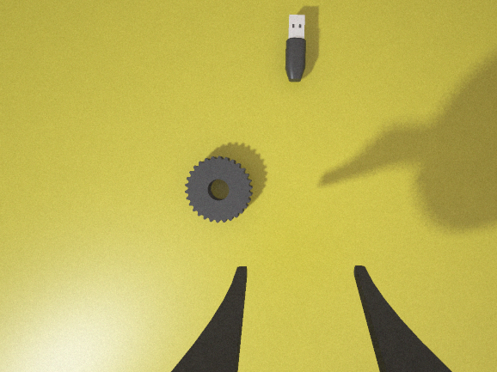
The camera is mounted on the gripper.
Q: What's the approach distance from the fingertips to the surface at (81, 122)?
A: 7.3 cm
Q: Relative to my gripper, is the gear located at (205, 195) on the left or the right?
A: left
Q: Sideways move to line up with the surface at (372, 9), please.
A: 4.1 cm to the right
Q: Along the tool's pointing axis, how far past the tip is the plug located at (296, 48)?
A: 8.0 cm
